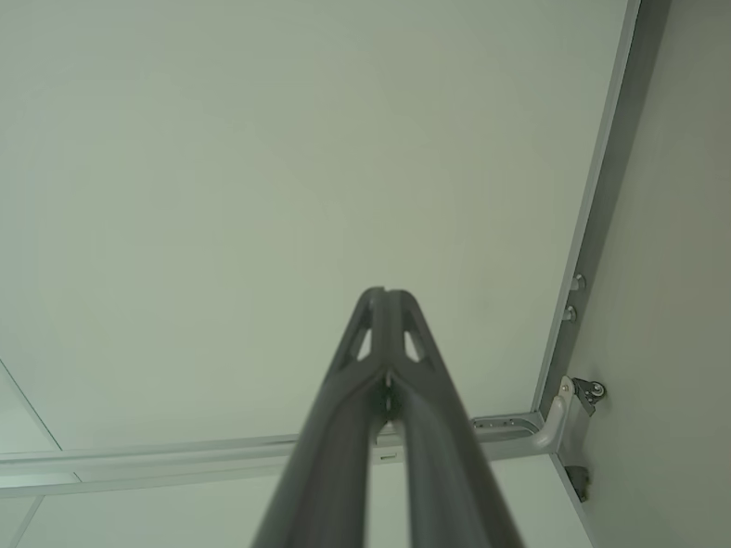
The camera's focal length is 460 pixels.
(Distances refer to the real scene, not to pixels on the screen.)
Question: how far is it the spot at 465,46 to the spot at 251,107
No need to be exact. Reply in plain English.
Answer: The distance from the spot at 465,46 to the spot at 251,107 is 33 centimetres.

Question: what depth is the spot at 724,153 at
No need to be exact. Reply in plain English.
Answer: Measured from the camera, the spot at 724,153 is 58 centimetres away.

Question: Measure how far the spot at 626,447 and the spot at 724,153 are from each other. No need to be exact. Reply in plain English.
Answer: The actual distance between the spot at 626,447 and the spot at 724,153 is close to 57 centimetres.

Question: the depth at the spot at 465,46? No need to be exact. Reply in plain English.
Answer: The camera sees the spot at 465,46 at a depth of 66 centimetres.

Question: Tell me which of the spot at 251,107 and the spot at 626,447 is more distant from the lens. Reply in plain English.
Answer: Measured from the camera, the farther of the spot at 251,107 and the spot at 626,447 is the spot at 626,447.

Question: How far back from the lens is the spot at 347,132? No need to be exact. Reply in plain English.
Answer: The camera is separated from the spot at 347,132 by 73 centimetres.

